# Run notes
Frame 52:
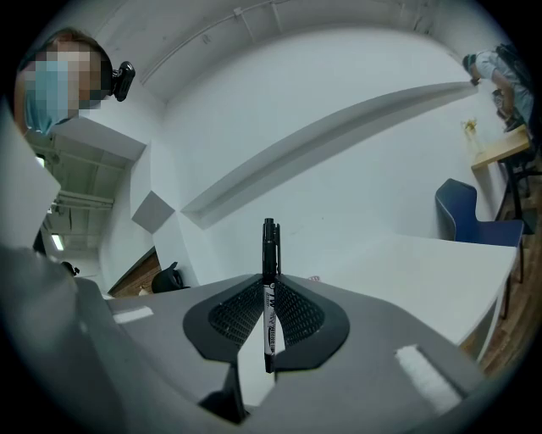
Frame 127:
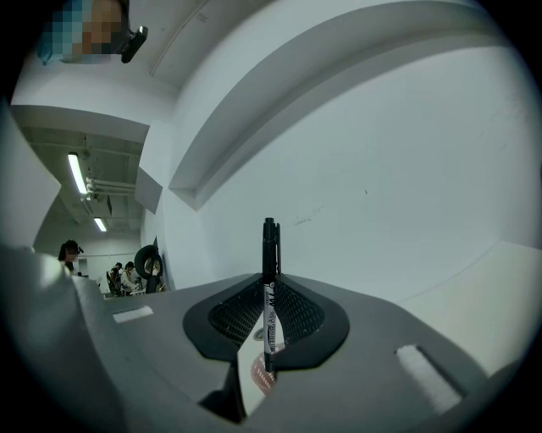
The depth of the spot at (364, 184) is 27 cm.
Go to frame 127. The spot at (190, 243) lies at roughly 62 cm from the camera.
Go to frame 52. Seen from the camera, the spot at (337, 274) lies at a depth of 62 cm.
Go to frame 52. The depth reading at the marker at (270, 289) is 10 cm.
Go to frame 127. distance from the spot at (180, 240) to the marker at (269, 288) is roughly 70 cm
